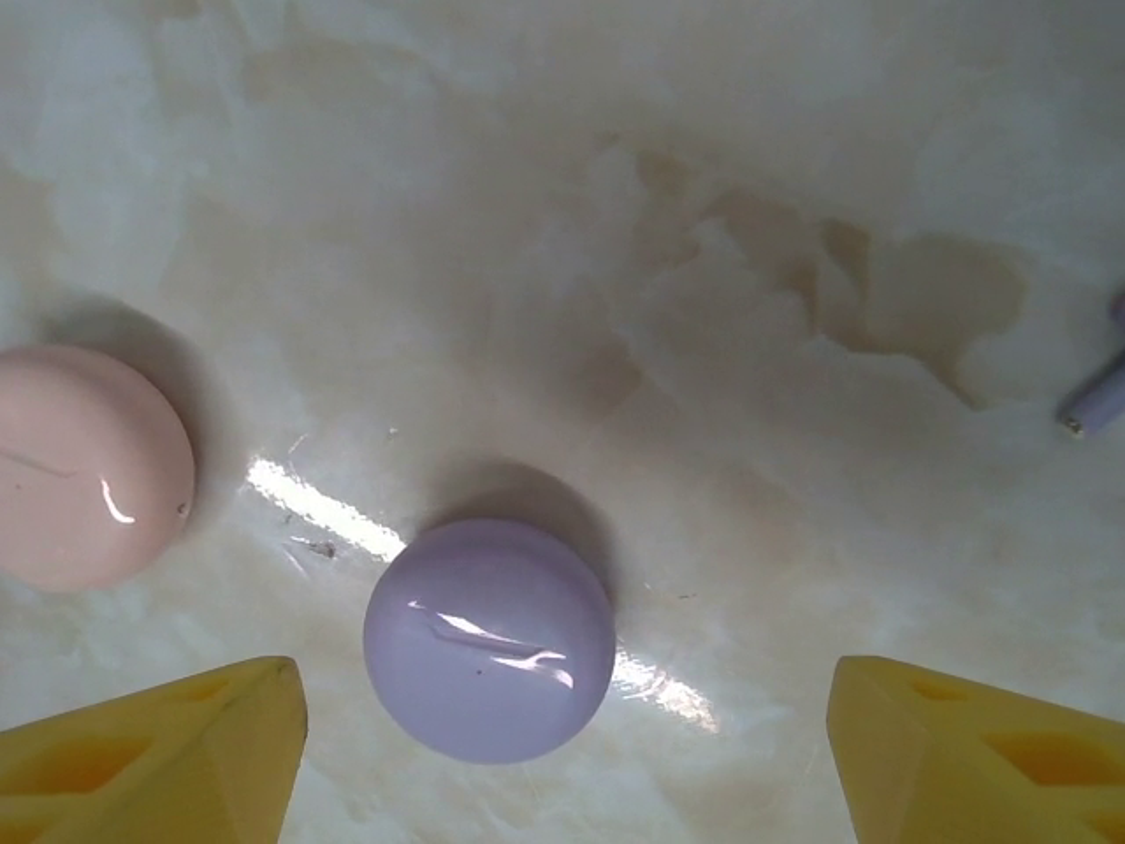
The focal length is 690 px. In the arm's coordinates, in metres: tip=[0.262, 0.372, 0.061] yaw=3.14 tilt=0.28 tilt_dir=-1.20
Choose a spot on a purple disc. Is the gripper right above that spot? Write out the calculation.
Purple disc: pixel (489, 640)
Spot straight below the gripper: (585, 586)
Error right in the picture ≈ -0.017 m
Error up in the picture ≈ -0.008 m
Picture right, in the arm's axes = (cos(yaw), sin(yaw)) = (cos(3.14), sin(3.14)) = (-1.000, 0.002)
Picture up, in the arm's axes = (-sin(yaw), cos(yaw)) = (-0.002, -1.000)
Move = error right × picture right + error up × picture up = -0.017 × (-1.000, 0.002) + (-0.008) × (-0.002, -1.000) = (0.017, 0.008) m
New position = tip + move = (0.262, 0.372) + (0.017, 0.008) = (0.279, 0.380) m
Length of the move = √(0.017² + 0.008²) = 0.019 m
Lined up (within 0.02 m)? 0.019 < 0.02, so yes
